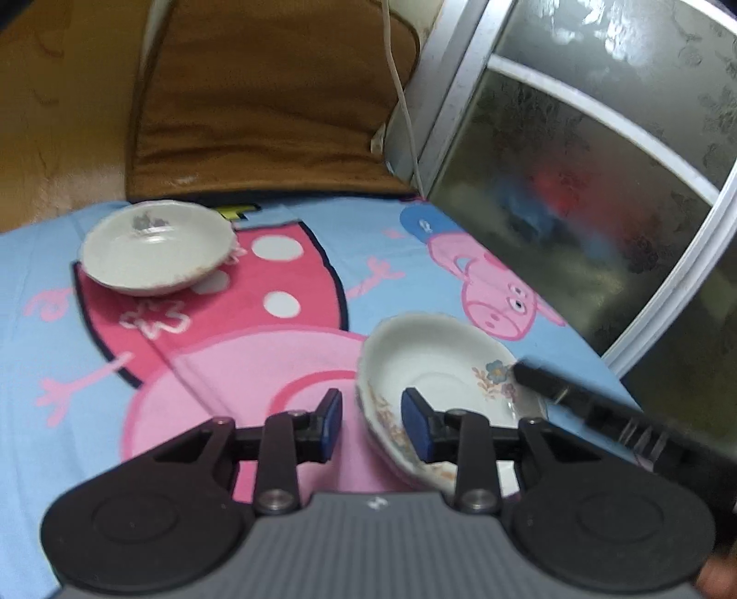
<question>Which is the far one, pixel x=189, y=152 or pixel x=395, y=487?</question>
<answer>pixel x=189, y=152</answer>
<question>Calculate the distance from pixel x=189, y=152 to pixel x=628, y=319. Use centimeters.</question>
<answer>61.1 cm</answer>
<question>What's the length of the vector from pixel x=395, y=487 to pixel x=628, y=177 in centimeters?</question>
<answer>46.3 cm</answer>
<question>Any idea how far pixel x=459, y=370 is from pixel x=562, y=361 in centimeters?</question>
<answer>14.9 cm</answer>
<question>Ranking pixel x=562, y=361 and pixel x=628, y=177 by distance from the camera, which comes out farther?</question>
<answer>pixel x=628, y=177</answer>
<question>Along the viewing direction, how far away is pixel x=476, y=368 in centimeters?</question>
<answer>20.0 cm</answer>
